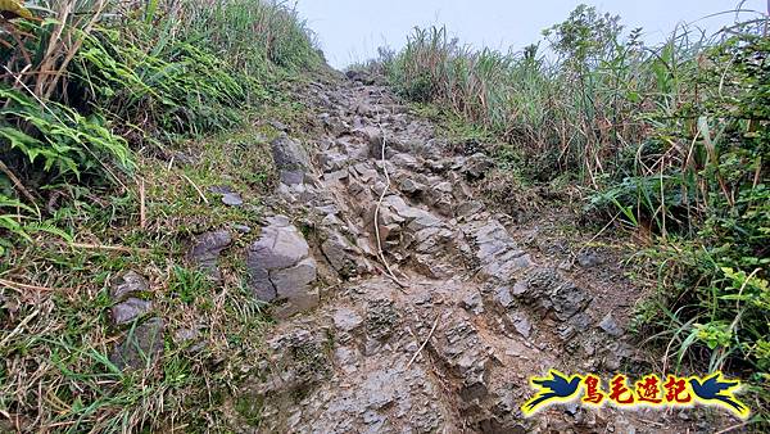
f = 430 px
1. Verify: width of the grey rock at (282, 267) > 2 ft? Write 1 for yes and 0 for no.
0
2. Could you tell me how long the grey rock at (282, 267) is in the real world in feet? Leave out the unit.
1.5
